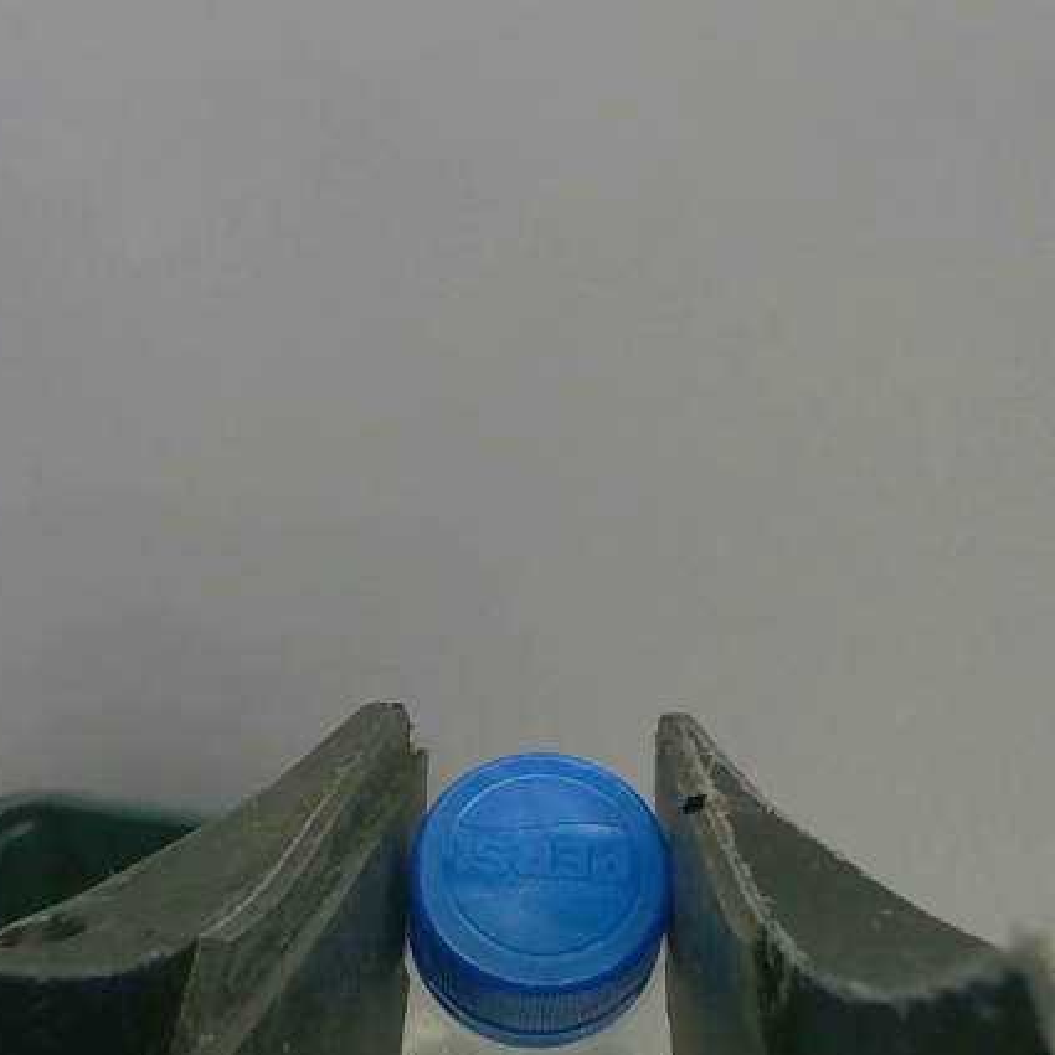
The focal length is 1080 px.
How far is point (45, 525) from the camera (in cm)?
55.6
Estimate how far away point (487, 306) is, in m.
0.483
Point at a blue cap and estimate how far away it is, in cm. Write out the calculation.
Pixel: (537, 857)
Edges: (539, 753), (539, 1046)
Span in pixels = 1046 - 753 = 293 px
Physical span: about 3.1 cm
Distance = focal length * physical span / span in pixels = 1080 * 3.1 / 293 = 11.4 cm
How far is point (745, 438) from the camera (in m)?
0.508
